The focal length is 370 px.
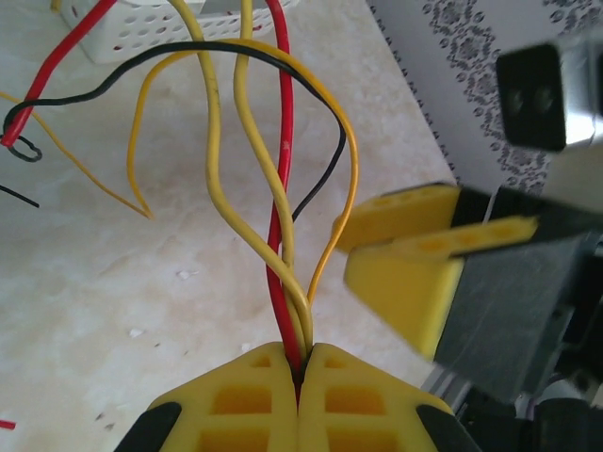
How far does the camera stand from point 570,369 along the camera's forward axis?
12.9 centimetres

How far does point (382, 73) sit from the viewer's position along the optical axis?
1.697 ft

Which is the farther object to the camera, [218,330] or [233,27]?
[233,27]

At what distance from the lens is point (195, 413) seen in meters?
0.061

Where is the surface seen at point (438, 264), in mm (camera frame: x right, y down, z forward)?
(41, 10, 107)

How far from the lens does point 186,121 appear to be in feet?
1.016

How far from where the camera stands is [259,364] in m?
0.079

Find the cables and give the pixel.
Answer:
[282,236]

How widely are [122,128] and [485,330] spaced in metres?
0.271

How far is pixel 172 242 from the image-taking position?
0.899 ft

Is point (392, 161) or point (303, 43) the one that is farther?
point (392, 161)

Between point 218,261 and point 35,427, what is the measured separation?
14.8cm

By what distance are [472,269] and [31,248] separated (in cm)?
24.0

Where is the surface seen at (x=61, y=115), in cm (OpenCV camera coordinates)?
(-16.1, -7.9, 25.3)

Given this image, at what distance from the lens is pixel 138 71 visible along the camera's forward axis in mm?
296

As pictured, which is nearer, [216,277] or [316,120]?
[216,277]

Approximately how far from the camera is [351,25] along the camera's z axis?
0.506 meters

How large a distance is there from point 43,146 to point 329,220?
245mm
